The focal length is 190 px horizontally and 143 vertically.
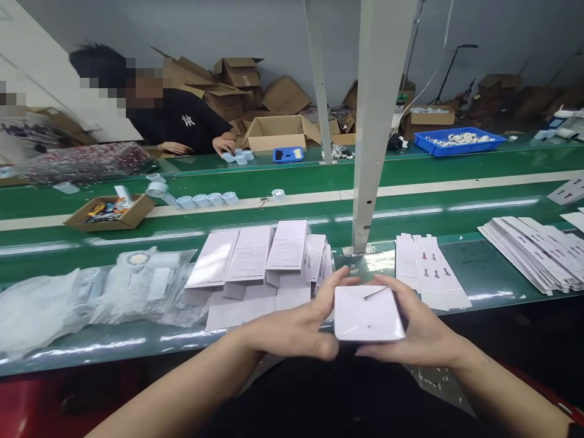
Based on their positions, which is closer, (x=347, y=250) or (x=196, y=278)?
(x=196, y=278)

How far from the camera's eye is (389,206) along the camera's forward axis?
2.354ft

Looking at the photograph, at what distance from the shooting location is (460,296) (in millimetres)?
448

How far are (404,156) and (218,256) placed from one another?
117.9 centimetres

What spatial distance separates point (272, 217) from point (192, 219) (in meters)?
0.361

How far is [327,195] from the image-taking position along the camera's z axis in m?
0.877

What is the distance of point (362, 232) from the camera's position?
475 millimetres

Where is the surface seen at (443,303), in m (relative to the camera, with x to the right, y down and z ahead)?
(0.407, 0.306, 0.444)

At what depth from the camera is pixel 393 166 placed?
1.116m

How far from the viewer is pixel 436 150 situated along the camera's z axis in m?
0.936

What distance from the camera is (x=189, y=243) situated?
80.8 centimetres

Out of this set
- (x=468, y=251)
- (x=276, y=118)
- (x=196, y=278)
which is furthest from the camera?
(x=276, y=118)

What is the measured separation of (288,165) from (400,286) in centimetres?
105.5

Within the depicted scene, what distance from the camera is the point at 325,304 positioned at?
227mm

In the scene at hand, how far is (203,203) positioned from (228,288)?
0.654 metres

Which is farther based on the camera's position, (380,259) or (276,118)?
(276,118)

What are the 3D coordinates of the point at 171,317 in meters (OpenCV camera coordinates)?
(-0.300, 0.337, 0.588)

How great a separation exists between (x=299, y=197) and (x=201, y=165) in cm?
110.4

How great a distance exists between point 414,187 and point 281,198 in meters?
0.596

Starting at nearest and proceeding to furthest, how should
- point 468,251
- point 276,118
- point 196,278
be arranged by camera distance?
point 196,278, point 468,251, point 276,118

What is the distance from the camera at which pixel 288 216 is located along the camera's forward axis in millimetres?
826

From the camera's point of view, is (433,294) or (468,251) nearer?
(433,294)

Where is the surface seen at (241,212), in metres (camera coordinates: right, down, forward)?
(-0.211, -0.036, 0.916)
